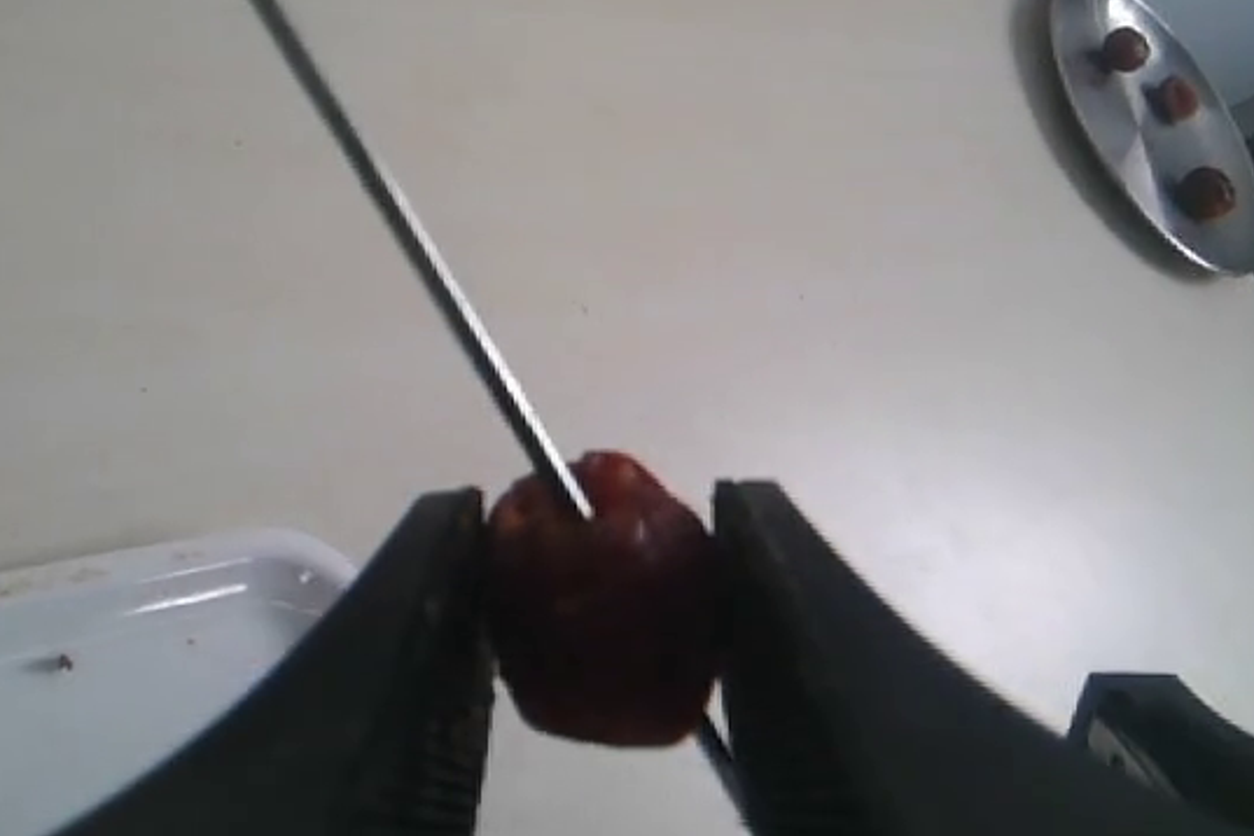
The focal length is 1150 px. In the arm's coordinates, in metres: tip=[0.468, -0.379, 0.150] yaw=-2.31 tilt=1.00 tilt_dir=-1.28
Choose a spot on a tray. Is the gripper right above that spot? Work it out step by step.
Tray: at (5, 701)
Going straight down, the gripper lands at: (594, 572)
Error right in the image ≈ -0.011 m
Error up in the image ≈ -0.001 m
Image right, in the arm's axes = (cos(yaw), sin(yaw)) = (cos(-2.31), sin(-2.31)) = (-0.674, -0.739)
Image up, in the arm's axes = (-sin(yaw), cos(yaw)) = (0.739, -0.674)
Move = error right × image right + error up × image up = -0.011 × (-0.674, -0.739) + (-0.001) × (0.739, -0.674) = (0.007, 0.009) m
New position = tip + move = (0.468, -0.379) + (0.007, 0.009) = (0.475, -0.370) m
Length of the move = √(0.007² + 0.009²) = 0.011 m
Lined up (within 0.02 m)? 0.011 < 0.02, so yes
